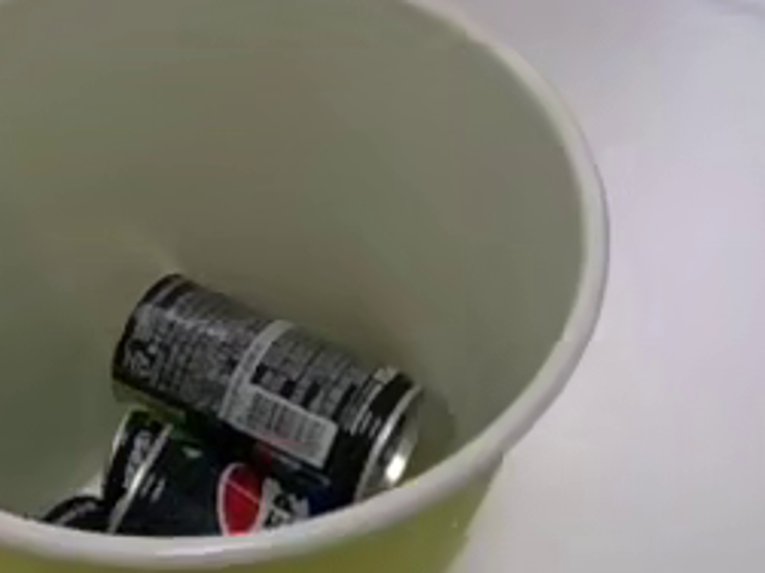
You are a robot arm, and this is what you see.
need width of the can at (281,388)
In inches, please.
roughly 1.8 in
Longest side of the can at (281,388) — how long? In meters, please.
roughly 0.109 m
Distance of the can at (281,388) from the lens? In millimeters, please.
roughly 399 mm
